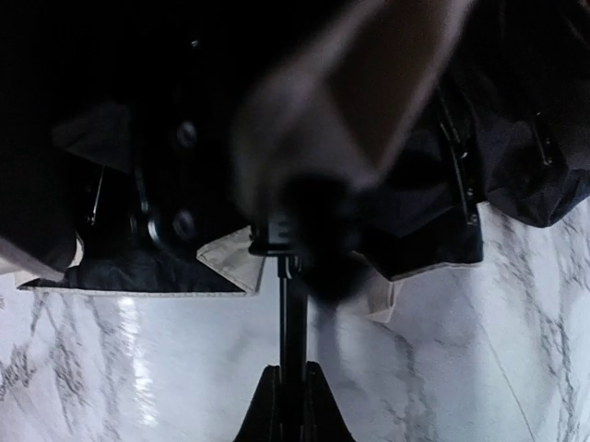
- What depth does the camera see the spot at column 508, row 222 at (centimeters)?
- Maybe 12.8 centimeters.
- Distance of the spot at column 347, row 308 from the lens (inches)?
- 4.4 inches.
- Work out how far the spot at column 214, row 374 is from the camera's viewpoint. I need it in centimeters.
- The spot at column 214, row 374 sits about 10.3 centimeters away.
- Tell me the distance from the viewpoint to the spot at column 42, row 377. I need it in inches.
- Roughly 3.6 inches from the viewpoint.
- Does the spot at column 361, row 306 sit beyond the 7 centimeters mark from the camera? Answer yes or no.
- Yes
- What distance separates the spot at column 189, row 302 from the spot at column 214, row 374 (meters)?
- approx 0.028 meters
